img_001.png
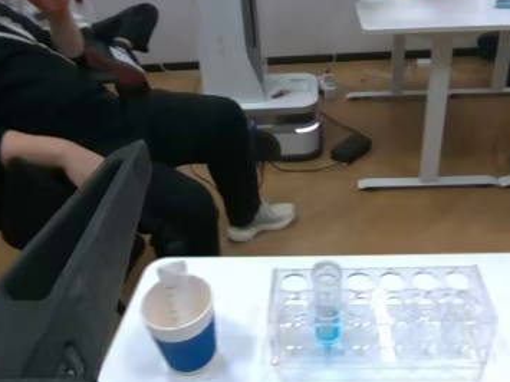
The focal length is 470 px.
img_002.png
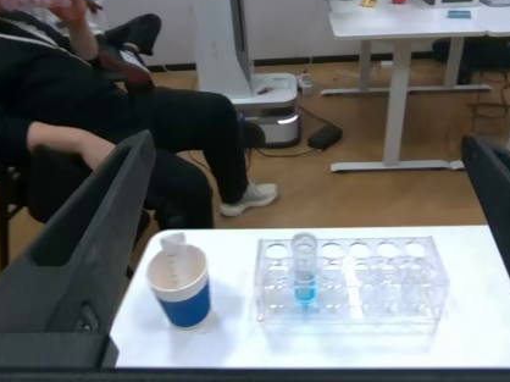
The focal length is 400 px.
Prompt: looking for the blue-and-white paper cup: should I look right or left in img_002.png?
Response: left

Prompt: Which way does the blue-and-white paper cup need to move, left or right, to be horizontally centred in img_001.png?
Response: right

